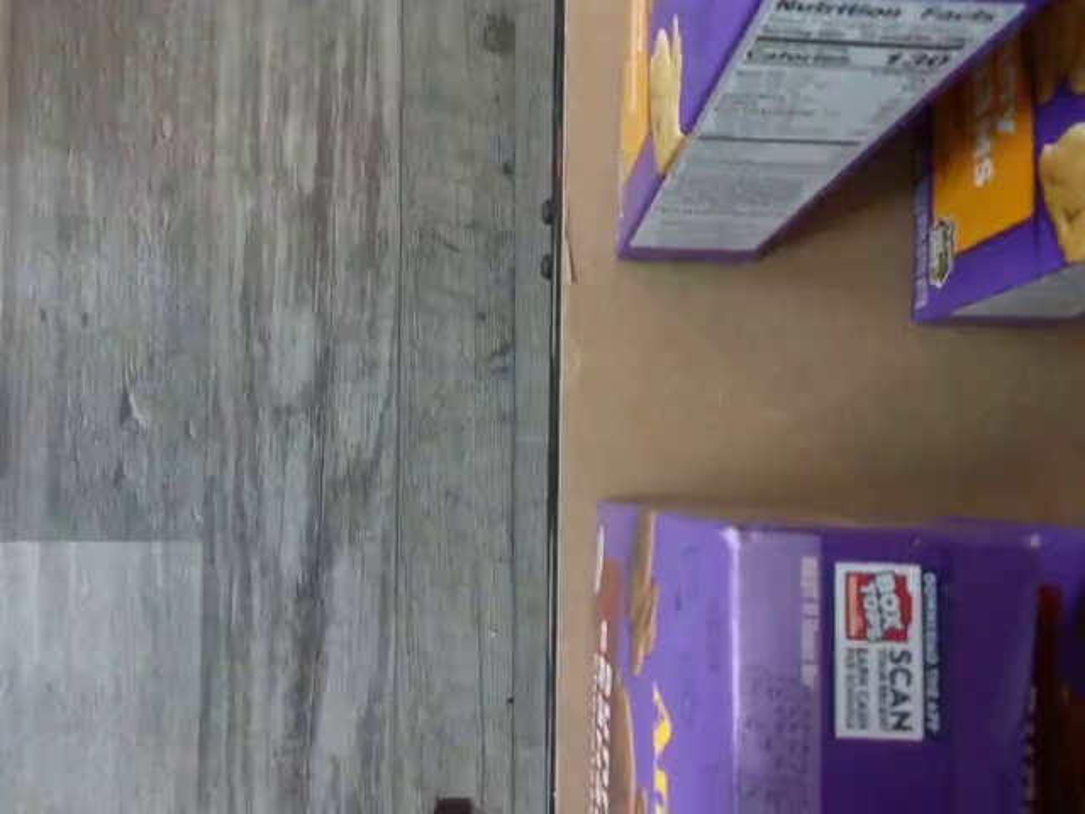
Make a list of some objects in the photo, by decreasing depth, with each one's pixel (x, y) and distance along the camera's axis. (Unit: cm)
1. purple cracker box: [1001, 192]; 29.4 cm
2. purple cracker box: [738, 116]; 21.3 cm
3. purple cracker box: [740, 667]; 14.9 cm

